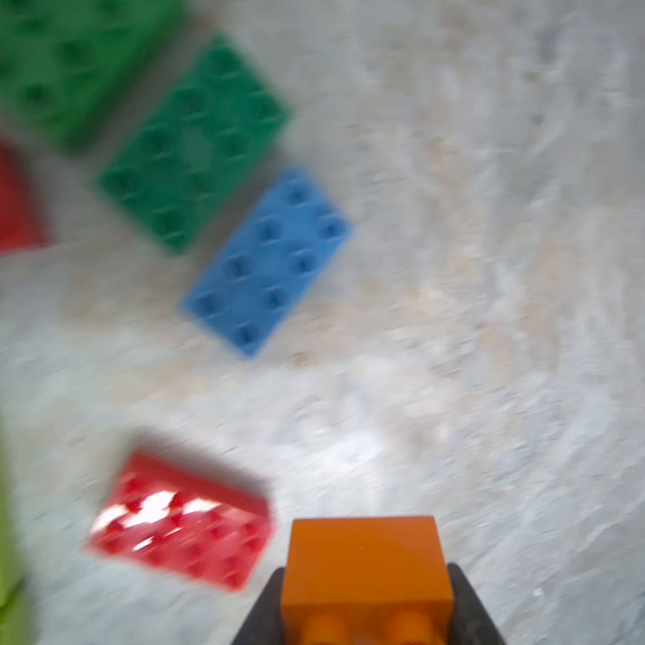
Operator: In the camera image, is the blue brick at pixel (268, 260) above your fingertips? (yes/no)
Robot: Yes
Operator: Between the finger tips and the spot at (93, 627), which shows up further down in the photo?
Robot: The spot at (93, 627)
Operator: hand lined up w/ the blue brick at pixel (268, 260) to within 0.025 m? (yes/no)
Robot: No
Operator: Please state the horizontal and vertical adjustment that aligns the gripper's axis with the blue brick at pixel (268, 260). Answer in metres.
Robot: left by 0.037; up by 0.048
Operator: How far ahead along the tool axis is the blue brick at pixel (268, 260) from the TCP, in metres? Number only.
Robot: 0.083
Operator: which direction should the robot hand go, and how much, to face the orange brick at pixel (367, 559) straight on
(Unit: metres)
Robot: left by 0.000; up by 0.020
